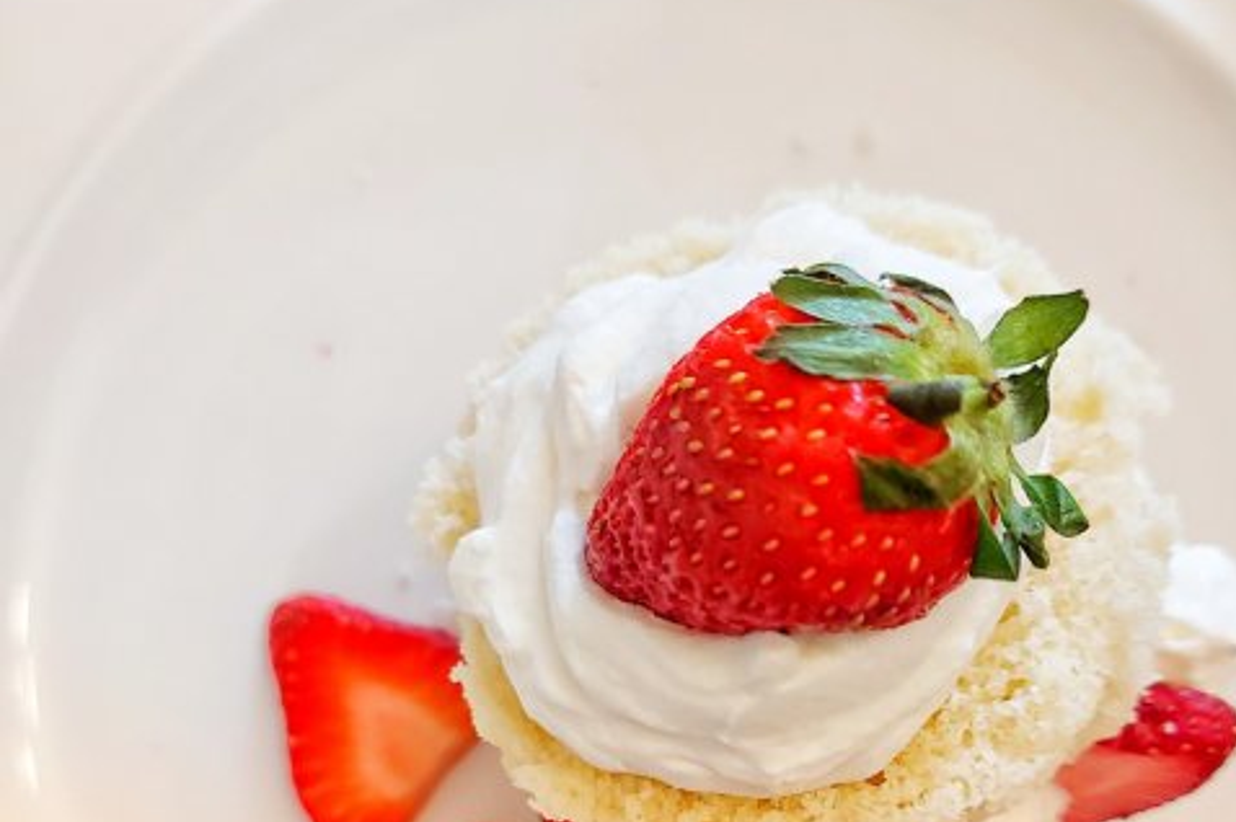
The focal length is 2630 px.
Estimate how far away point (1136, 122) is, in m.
0.324
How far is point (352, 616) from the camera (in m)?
0.308
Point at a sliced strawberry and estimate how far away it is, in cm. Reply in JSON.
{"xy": [365, 717], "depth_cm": 30.5}
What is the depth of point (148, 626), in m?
0.310
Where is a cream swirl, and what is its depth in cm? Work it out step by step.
Location: (637, 652)
Opposite edges: (621, 280), (745, 792)
Apparent span = √((745 − 621)² + (792 − 280)²) = 527 px
Actual span ≈ 5.2 cm
Depth = focal length × actual span ÷ apparent span = 2630 × 5.2 ÷ 527 = 26.0 cm
